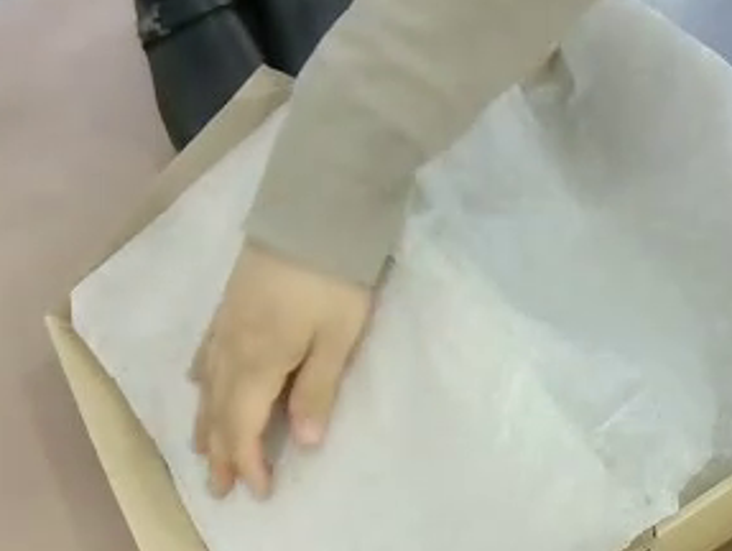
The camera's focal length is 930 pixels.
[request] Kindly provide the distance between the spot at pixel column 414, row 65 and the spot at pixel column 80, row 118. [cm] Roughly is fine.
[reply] As the crow flies, the spot at pixel column 414, row 65 to the spot at pixel column 80, row 118 is 50 centimetres.
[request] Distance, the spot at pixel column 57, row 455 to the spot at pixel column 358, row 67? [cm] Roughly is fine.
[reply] The direct distance between the spot at pixel column 57, row 455 and the spot at pixel column 358, row 67 works out to 33 centimetres.
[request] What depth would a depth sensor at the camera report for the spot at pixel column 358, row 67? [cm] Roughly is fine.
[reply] The spot at pixel column 358, row 67 has a depth from the camera of 42 centimetres.
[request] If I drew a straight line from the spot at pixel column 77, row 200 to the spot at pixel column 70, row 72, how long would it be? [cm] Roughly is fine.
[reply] Taking depth into account, the spot at pixel column 77, row 200 and the spot at pixel column 70, row 72 are 20 centimetres apart.
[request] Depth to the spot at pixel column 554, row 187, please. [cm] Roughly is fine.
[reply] From where the picture was taken, the spot at pixel column 554, row 187 is about 56 centimetres away.
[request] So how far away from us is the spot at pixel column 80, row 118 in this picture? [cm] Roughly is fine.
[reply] Seen from the camera, the spot at pixel column 80, row 118 lies at a depth of 83 centimetres.
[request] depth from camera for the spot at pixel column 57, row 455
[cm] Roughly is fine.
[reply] Looking through the camera, the spot at pixel column 57, row 455 is about 59 centimetres away.
